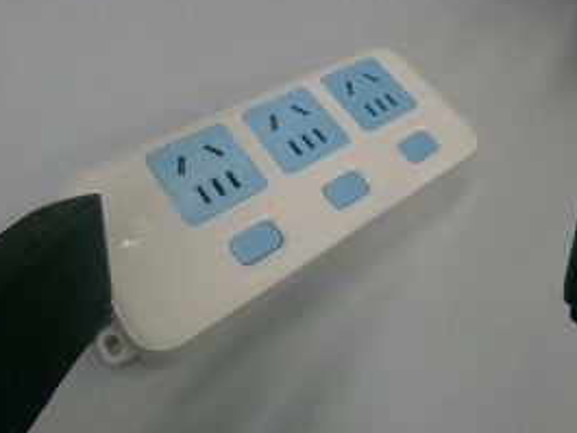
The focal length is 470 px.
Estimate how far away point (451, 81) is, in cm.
27.2
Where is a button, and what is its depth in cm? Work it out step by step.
Location: (260, 238)
Edge pixels: (236, 254), (277, 229)
Size in the image = sqrt((277 - 236)^2 + (254 - 229)^2) = 48 px
Physical size ≈ 1.7 cm
Depth = focal length * physical size / size in the image = 470 * 1.7 / 48 = 16.6 cm
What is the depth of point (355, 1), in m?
0.29
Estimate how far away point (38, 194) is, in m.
0.19
